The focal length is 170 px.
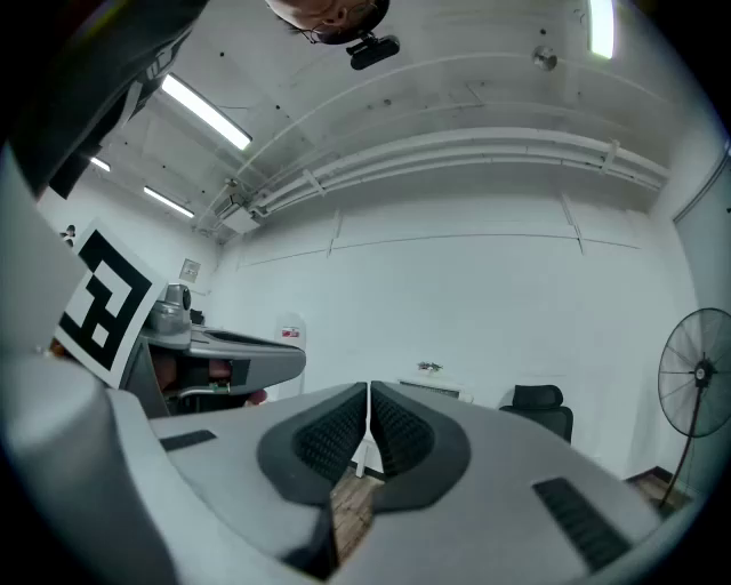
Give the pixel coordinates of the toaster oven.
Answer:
[432, 391]

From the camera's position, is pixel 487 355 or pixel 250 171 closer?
pixel 487 355

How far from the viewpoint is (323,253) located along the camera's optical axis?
83.28 inches

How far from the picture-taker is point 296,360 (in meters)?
0.14

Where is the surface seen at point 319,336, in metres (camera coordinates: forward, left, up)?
(1.727, 0.514, -0.410)

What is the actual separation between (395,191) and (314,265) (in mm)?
1391

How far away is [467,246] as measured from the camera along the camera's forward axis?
4.383ft

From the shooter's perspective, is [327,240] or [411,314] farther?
[327,240]

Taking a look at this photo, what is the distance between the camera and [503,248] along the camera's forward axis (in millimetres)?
1186

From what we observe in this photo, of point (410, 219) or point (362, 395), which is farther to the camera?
point (410, 219)

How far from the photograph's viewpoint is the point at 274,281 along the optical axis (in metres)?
2.43

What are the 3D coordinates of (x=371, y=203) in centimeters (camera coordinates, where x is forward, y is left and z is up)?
(204.2, -3.9, 119.2)

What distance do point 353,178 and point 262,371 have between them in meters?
2.38

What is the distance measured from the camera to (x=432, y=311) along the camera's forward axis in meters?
1.31

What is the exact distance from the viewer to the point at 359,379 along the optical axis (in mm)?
1394

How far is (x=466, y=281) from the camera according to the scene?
4.124 feet

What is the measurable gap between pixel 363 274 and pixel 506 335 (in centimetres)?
133.9

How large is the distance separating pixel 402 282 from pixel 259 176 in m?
2.88
